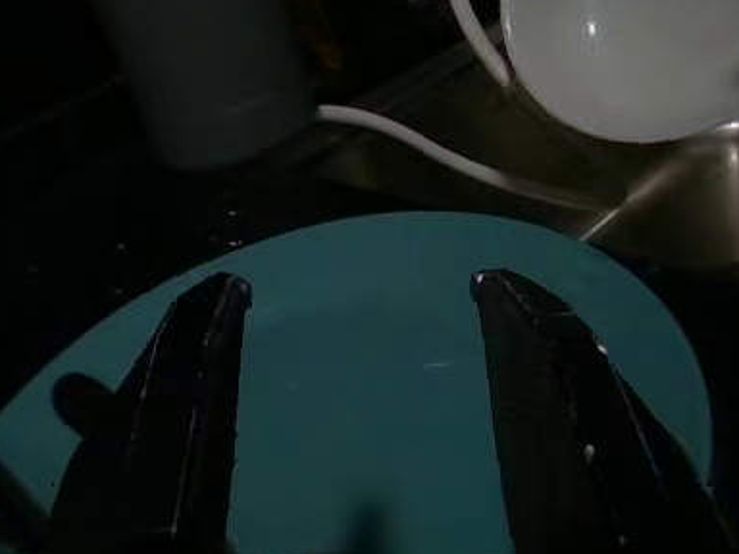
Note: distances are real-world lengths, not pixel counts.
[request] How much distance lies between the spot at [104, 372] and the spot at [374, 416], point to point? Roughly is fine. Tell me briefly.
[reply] Straight line: 4 inches.
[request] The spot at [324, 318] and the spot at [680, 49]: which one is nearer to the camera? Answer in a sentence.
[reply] The spot at [324, 318] is in front.
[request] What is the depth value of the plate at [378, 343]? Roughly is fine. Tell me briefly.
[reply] About 10 inches from the camera.
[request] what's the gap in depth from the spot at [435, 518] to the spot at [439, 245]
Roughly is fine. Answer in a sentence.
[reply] I'd say 4 inches.
